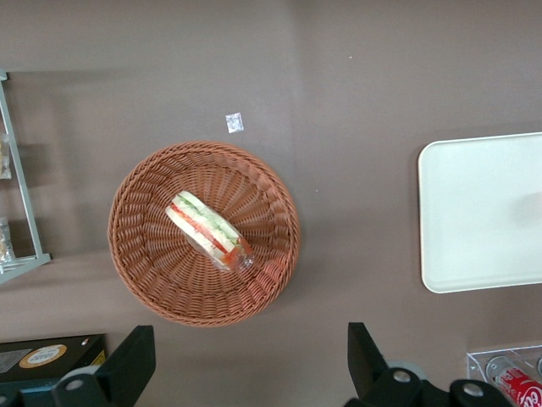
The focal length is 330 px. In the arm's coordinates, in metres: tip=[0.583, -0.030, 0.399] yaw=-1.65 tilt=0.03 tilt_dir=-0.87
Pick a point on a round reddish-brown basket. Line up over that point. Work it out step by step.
Round reddish-brown basket: pixel (172, 277)
Where the gripper would land: (260, 205)
Gap right in the picture ~ -0.152 m
Gap up in the picture ~ -0.121 m
Picture right, in the arm's axes = (cos(yaw), sin(yaw)) = (cos(-1.65), sin(-1.65)) = (-0.079, -0.997)
Picture up, in the arm's axes = (-sin(yaw), cos(yaw)) = (0.997, -0.079)
Move = gap right * picture right + gap up * picture up = -0.152 * (-0.079, -0.997) + (-0.121) * (0.997, -0.079) = (-0.109, 0.161) m
Target = tip + move = (0.583, -0.030) + (-0.109, 0.161) = (0.474, 0.131) m
Distance to move = sqrt((-0.109)**2 + 0.161**2) = 0.194 m
Lined up before moving (within 0.02 m)? 0.194 >= 0.02, so no
